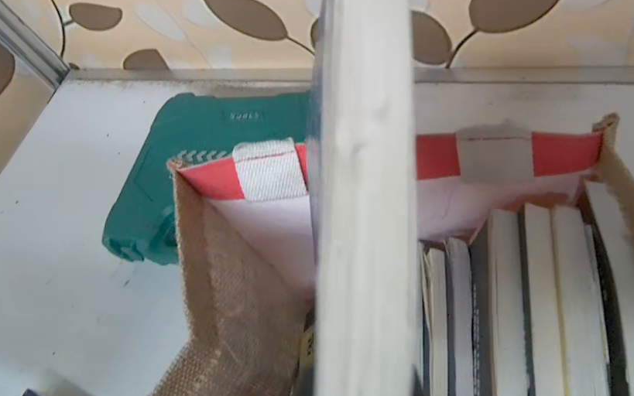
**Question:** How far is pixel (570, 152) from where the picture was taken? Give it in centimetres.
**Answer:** I'd say 26 cm.

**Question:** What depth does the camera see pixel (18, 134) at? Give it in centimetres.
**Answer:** Close to 88 cm.

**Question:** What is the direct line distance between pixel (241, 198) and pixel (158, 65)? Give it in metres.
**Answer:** Close to 0.55 m.

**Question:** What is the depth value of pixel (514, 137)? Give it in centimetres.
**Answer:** 26 cm.

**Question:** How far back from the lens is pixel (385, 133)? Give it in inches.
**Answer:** 3 in or so.

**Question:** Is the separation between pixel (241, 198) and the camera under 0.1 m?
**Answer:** nope

